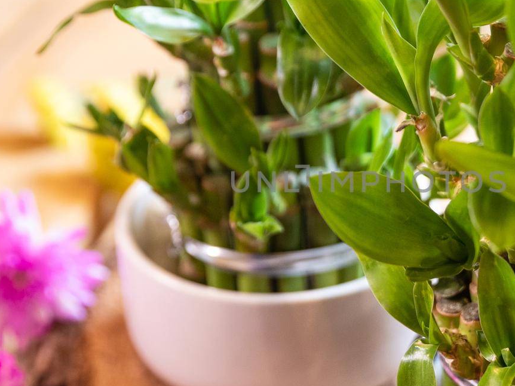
> Estimate how far from the lens the white ceramic bowl is. No need to be exact. Reply in plain English.
The camera depth at the white ceramic bowl is 30 in.
